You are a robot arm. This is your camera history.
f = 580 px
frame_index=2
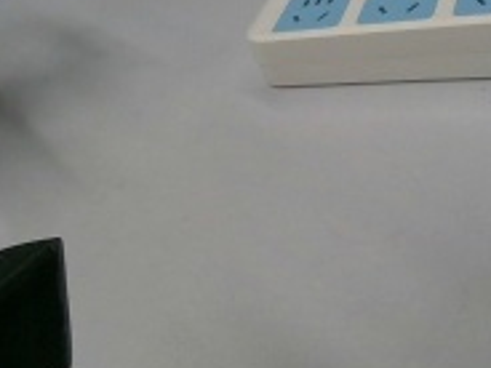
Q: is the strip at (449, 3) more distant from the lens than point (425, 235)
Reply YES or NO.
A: YES
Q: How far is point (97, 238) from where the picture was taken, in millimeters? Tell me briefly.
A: Roughly 270 mm.
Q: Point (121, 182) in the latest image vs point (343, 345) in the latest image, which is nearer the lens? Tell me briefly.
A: That's point (343, 345) in the latest image.
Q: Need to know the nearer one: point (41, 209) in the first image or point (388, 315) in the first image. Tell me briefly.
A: Point (388, 315) in the first image, I think.
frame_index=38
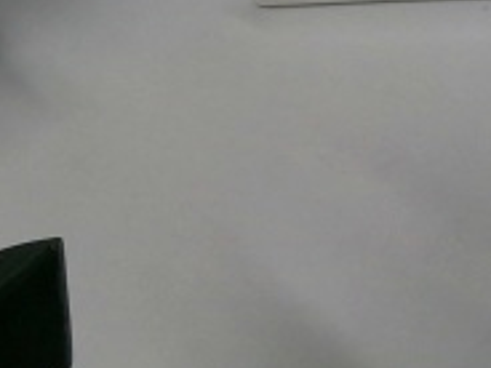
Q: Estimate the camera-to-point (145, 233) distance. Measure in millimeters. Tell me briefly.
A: Roughly 220 mm from the viewpoint.
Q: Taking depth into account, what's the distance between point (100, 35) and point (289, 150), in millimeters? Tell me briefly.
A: Around 151 mm.
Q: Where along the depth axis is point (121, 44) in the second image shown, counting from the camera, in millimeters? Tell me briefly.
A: Approximately 305 mm.
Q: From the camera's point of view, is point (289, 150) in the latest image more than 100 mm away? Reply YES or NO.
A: YES
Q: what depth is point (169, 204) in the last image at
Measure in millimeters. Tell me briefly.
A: It's roughly 224 mm from the lens.
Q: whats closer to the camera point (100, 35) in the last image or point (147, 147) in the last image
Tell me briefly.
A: Point (147, 147) in the last image.
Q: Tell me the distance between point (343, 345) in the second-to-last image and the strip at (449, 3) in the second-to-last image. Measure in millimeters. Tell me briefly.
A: Close to 150 mm.
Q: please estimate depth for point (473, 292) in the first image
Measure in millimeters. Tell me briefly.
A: It's 181 mm away.
